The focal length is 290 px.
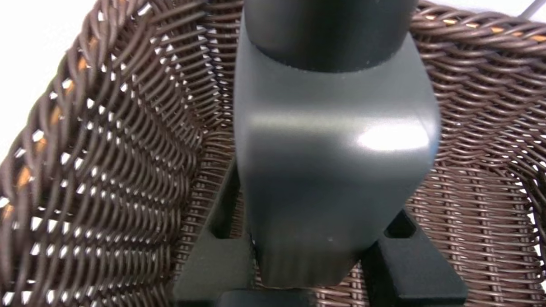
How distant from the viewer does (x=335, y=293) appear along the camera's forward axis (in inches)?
7.13

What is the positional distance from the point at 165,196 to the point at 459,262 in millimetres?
192

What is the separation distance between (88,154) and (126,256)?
5.5 centimetres

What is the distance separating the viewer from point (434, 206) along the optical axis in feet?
0.664

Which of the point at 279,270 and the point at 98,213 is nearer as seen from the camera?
the point at 279,270

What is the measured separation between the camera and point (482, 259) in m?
0.190

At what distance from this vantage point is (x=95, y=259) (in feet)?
0.397

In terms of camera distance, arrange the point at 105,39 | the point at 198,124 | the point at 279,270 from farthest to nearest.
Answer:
the point at 198,124, the point at 105,39, the point at 279,270

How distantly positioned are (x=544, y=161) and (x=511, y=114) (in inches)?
2.01

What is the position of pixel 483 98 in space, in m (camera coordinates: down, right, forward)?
(-0.031, 0.120, 0.165)

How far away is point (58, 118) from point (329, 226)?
0.336 feet

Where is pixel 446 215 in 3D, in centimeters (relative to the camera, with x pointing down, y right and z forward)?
(4.3, 12.1, 20.0)

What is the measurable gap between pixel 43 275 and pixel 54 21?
0.236 meters

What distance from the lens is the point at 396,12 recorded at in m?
0.048

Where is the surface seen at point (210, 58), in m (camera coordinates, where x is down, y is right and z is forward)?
(-0.055, -0.036, 0.168)

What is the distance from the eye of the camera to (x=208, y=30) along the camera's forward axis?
156 mm

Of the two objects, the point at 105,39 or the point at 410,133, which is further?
the point at 105,39

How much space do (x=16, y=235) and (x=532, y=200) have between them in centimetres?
28.6

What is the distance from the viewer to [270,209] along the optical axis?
0.210 feet

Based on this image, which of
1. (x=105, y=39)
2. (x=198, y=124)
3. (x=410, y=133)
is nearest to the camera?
(x=410, y=133)

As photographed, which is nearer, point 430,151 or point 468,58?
point 430,151

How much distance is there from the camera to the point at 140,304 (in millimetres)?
144

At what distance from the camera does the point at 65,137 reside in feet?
0.343
